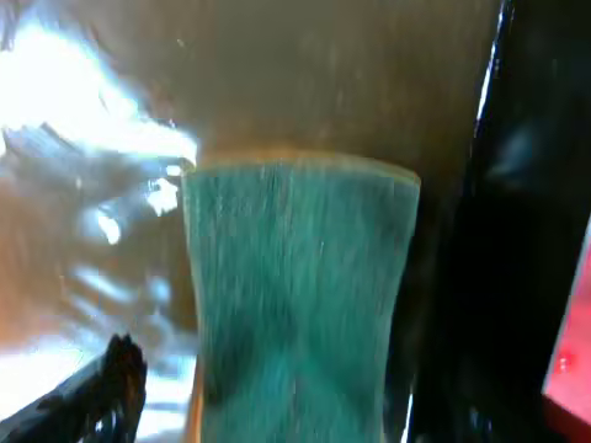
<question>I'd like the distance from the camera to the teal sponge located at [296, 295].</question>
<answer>Approximately 0.098 m.</answer>
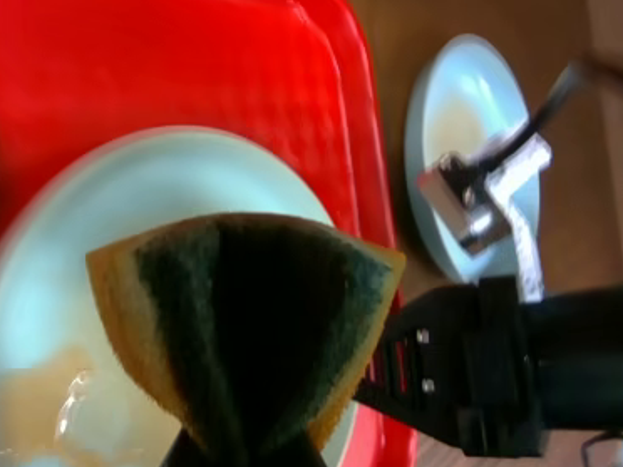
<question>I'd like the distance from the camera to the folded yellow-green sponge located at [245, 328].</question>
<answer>Approximately 0.078 m.</answer>
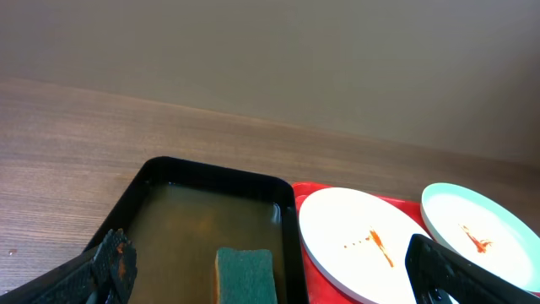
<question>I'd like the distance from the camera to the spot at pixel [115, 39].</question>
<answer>Approximately 0.509 m.</answer>
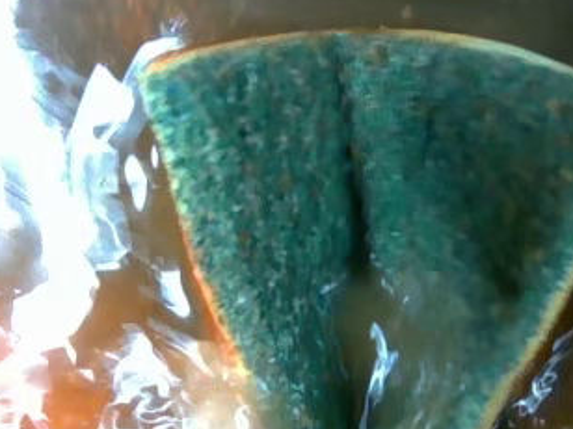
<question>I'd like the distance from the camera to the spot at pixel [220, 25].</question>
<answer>Approximately 0.087 m.</answer>
